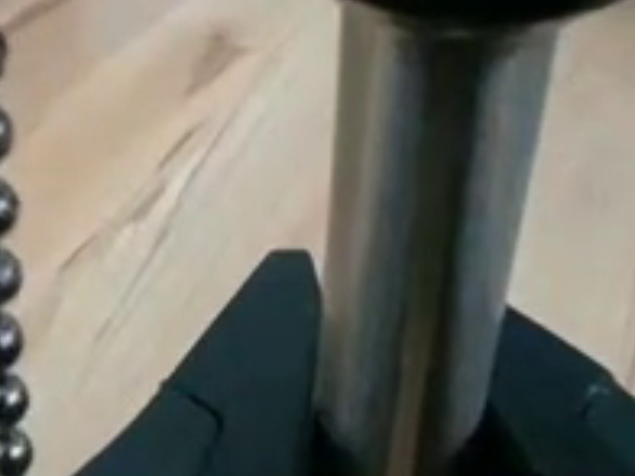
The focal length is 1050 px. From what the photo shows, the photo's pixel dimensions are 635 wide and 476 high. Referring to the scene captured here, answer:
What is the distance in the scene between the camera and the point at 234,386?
0.248ft

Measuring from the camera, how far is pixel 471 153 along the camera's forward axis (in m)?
0.062

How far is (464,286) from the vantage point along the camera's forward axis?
6.7 cm

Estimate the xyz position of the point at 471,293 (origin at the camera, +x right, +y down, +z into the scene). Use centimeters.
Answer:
(0.9, 0.3, 6.7)

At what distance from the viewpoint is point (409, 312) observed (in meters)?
0.067

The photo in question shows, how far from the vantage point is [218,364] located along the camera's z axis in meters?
0.079

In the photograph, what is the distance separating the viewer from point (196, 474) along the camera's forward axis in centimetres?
6.4

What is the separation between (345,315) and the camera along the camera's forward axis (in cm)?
7.0

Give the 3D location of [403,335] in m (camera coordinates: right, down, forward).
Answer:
(0.005, 0.006, 0.068)

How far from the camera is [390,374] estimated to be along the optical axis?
0.070m

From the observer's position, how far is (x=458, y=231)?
2.56 inches
